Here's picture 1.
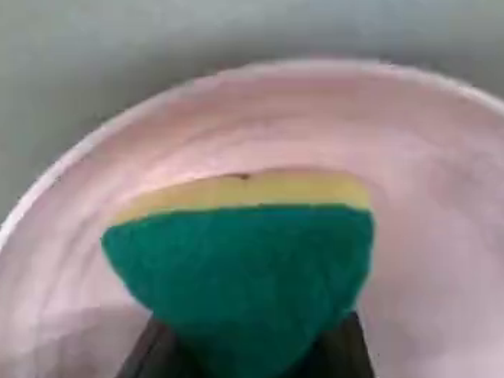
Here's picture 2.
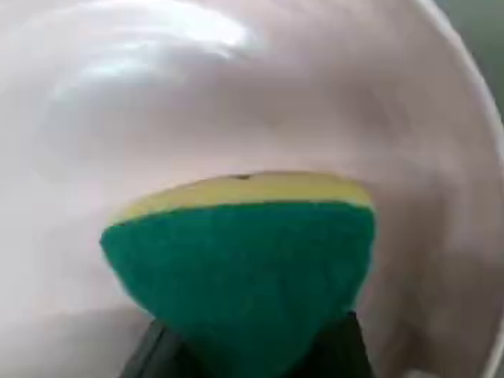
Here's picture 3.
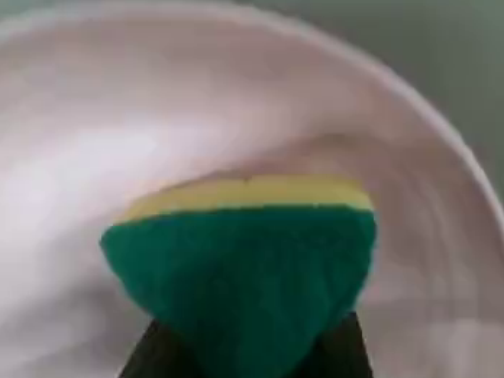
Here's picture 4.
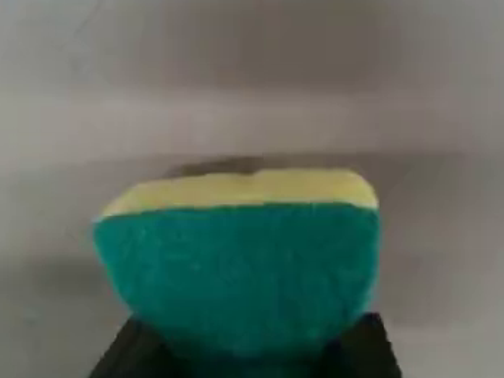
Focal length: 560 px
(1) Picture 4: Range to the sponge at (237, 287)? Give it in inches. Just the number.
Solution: 4.9
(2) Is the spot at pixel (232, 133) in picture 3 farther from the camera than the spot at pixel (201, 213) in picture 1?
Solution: Yes.
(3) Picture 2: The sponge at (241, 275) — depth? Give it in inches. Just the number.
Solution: 4.9
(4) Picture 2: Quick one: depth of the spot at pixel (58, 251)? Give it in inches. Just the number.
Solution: 6.6
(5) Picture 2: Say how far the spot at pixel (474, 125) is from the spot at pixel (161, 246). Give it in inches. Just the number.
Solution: 3.1
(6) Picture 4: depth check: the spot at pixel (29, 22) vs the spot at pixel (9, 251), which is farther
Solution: spot at pixel (9, 251)
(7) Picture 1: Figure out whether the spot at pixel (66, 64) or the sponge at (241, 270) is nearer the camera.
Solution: sponge at (241, 270)
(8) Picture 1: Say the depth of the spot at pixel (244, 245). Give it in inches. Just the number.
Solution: 4.9
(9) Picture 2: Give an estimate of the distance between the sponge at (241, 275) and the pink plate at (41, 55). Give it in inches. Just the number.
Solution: 3.3
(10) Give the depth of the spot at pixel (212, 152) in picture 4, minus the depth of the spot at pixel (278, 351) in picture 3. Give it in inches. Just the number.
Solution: 1.9
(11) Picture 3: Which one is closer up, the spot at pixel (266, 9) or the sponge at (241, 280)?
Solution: sponge at (241, 280)
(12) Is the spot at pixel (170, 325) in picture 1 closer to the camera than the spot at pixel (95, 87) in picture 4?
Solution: Yes.
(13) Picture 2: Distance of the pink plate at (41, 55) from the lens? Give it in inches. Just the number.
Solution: 6.0
